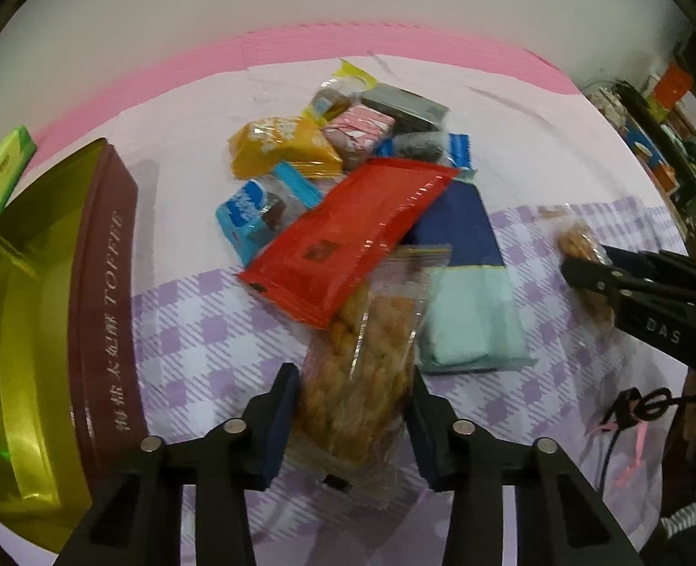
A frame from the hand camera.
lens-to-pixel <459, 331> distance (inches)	4.8
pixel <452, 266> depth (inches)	5.3
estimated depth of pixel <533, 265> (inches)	6.3
